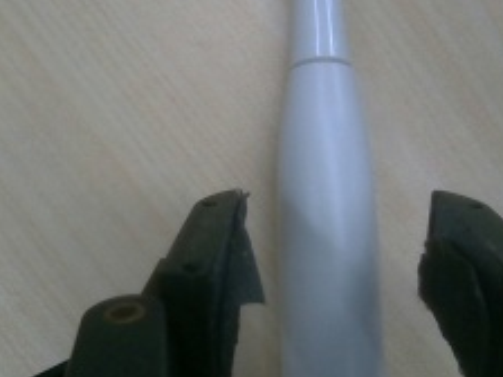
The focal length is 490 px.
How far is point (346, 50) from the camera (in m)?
0.13
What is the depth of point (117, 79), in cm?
13.7
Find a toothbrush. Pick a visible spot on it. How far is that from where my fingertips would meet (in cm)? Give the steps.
Where the fingertips would meet: pixel (329, 223), depth: about 11.2 cm
Toothbrush: pixel (333, 357), depth: about 11.4 cm
Forward = object depth - fingertip depth = 11.4 - 11.2 = 0.2 cm
Right of the fingertips: about 0.1 cm
Down from the fingertips: about 3.2 cm
Straight-line distance = sqrt(forward^2 + right^2 + down^2) = sqrt(0.2^2 + 0.1^2 + 3.2^2) = 3.2 cm
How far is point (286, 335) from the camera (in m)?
0.12
